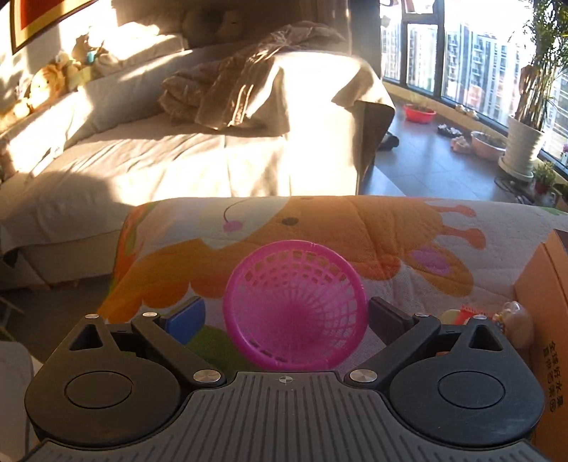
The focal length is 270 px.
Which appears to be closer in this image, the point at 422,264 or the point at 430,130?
the point at 422,264

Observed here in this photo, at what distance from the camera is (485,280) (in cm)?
16.9

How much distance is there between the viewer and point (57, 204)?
0.612m

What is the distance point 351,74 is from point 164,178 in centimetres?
55.2

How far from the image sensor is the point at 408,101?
100.76 inches

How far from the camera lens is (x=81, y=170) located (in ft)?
2.114

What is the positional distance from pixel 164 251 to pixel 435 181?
1517 millimetres

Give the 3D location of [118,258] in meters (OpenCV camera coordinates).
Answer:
(-0.309, 0.044, 0.429)

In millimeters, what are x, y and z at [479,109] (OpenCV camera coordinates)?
(1936, -1240, 1863)

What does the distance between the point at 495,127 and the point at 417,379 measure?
8.350 ft

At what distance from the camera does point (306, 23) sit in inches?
27.48

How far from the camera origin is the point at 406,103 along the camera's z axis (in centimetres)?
250.6

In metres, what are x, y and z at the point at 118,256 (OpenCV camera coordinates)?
(-0.309, 0.039, 0.430)

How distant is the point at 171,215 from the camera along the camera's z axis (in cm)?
30.0

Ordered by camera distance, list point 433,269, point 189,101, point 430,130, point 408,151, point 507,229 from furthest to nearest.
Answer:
point 430,130
point 408,151
point 189,101
point 507,229
point 433,269

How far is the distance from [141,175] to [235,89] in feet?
1.075

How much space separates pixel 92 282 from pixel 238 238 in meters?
0.919

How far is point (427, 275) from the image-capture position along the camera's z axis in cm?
18.2

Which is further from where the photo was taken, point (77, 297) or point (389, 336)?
point (77, 297)

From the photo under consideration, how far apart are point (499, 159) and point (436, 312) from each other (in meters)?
2.007

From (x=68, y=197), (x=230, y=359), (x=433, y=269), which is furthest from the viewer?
(x=68, y=197)

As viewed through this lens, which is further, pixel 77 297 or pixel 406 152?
pixel 406 152

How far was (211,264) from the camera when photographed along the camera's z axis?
209mm
